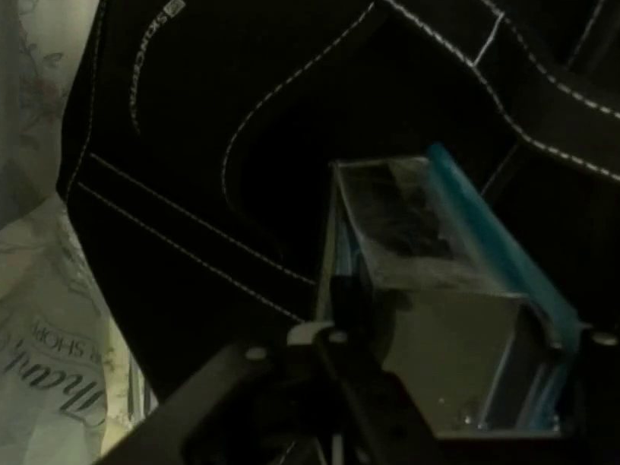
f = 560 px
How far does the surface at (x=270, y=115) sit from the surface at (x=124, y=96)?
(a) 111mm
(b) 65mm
(a) 111mm
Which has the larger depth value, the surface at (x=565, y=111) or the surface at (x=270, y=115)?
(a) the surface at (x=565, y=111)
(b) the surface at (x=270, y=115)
(b) the surface at (x=270, y=115)
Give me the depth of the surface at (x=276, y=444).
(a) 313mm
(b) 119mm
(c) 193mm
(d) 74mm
(b) 119mm
